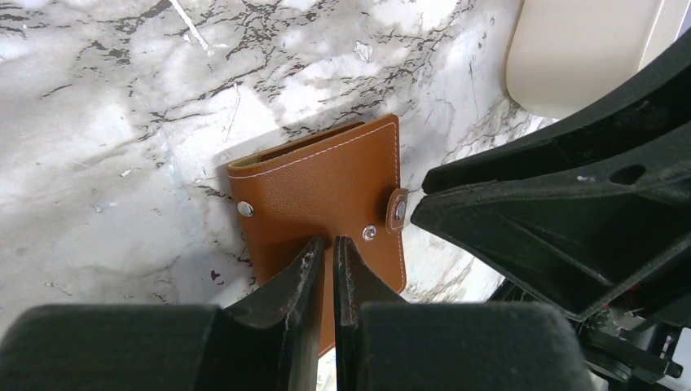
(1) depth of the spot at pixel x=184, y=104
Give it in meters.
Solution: about 0.112 m
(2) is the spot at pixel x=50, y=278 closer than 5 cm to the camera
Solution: no
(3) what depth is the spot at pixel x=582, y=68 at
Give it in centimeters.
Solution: about 21.8 cm
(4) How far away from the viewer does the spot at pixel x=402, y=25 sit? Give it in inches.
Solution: about 6.7 in
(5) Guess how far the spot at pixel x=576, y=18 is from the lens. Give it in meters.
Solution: about 0.219 m
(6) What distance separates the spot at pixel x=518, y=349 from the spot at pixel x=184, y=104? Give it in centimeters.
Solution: about 11.4 cm
